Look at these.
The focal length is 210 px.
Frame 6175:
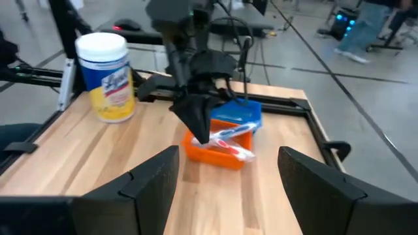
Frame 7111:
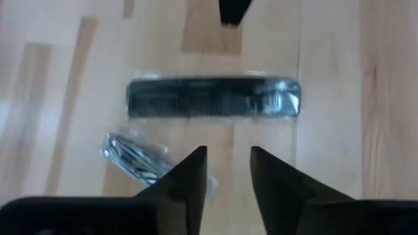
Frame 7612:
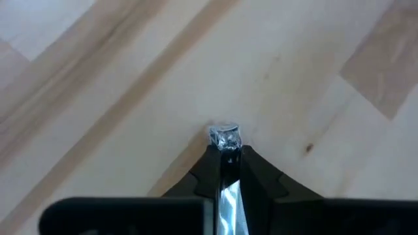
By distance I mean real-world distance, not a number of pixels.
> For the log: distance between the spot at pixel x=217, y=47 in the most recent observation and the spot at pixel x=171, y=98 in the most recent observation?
Roughly 3.8 centimetres in a straight line.
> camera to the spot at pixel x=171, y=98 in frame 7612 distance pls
Estimated at 10.9 centimetres.
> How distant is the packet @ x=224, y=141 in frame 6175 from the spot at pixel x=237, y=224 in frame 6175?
It's about 17.1 centimetres.
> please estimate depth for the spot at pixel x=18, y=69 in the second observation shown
Somewhere near 16.8 centimetres.
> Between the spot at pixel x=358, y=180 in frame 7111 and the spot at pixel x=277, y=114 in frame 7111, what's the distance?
Best guess: 6.6 centimetres.
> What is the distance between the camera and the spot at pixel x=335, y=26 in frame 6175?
418.2 centimetres, roughly.
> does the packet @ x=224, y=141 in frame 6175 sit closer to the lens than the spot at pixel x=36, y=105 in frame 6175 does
yes
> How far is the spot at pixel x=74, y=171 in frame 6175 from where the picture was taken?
Its depth is about 45.0 centimetres.
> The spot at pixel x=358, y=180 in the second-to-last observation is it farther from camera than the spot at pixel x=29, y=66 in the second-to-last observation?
no
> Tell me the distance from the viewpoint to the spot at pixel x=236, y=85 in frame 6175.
Around 78.6 centimetres.
